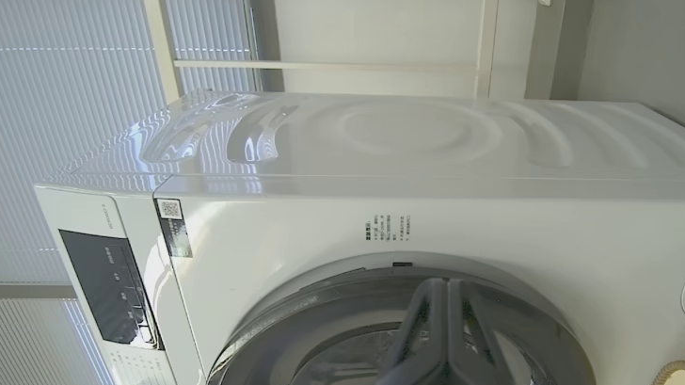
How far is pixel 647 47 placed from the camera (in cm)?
74.9

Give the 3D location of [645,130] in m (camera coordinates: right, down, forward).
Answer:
(0.407, -0.087, 0.571)

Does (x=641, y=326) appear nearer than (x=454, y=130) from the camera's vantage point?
Yes

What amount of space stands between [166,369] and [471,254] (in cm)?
37.6

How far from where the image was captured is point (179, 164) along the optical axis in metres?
0.52

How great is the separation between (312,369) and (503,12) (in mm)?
892

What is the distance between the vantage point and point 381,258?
1.471 feet

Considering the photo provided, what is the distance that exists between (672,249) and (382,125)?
36.9 centimetres

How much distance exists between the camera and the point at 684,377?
1.513 ft

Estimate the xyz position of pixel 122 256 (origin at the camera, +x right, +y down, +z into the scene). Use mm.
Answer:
(-214, 64, 500)

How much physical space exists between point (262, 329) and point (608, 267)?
1.159ft

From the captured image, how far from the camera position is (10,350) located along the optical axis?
5.660ft

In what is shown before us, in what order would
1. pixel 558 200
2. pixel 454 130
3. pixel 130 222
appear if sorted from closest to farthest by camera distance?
pixel 558 200 → pixel 130 222 → pixel 454 130

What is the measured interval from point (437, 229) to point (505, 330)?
124 mm

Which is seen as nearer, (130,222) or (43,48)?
(130,222)

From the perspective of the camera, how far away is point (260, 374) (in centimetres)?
50.7

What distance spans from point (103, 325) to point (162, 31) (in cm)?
73.6

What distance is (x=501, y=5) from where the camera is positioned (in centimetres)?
103.1

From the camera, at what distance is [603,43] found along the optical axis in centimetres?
93.2

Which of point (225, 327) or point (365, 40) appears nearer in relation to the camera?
point (225, 327)

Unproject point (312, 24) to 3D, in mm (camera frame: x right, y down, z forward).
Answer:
(-64, -382, 1108)

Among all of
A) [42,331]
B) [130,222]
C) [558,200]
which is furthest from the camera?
[42,331]

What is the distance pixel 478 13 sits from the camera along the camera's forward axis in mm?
1041
